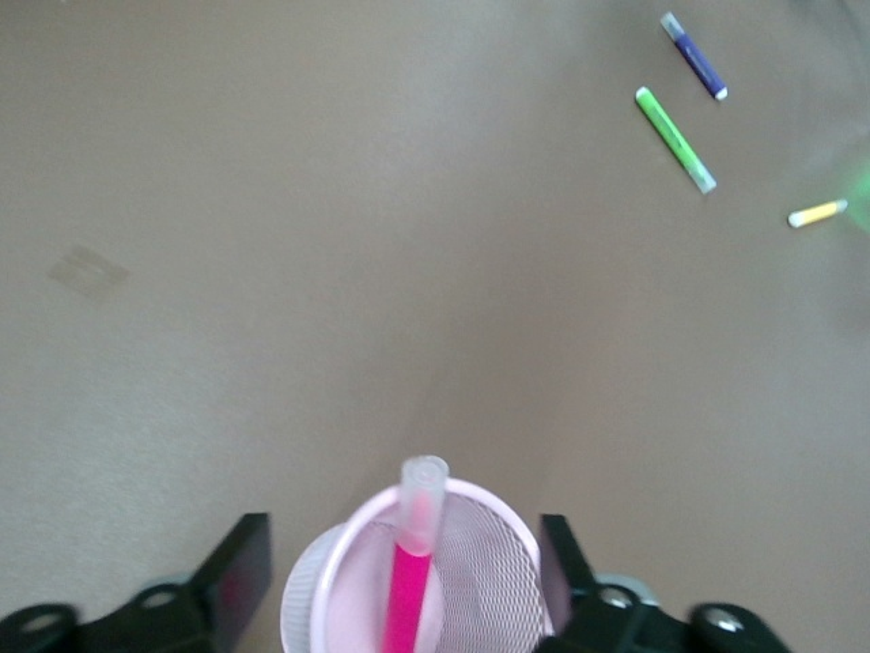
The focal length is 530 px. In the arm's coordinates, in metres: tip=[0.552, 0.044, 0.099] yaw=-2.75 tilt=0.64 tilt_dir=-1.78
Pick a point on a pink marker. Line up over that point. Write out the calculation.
Pink marker: at (408, 585)
Spot straight below the gripper: (354, 543)
Gap right in the image ≈ 0.015 m
Gap up in the image ≈ -0.017 m
Image right, in the arm's axes = (cos(yaw), sin(yaw)) = (cos(-2.75), sin(-2.75)) = (-0.924, -0.382)
Image up, in the arm's axes = (-sin(yaw), cos(yaw)) = (0.382, -0.924)
Move = gap right · image right + gap up · image up = 0.015 · (-0.924, -0.382) + (-0.017) · (0.382, -0.924) = (-0.020, 0.010) m
Goal = tip + move = (0.552, 0.044) + (-0.020, 0.010) = (0.532, 0.054) m
Distance to move = √((-0.020)² + 0.010²) = 0.022 m
Already lined up (within 0.02 m)? 0.022 ≥ 0.02, so no
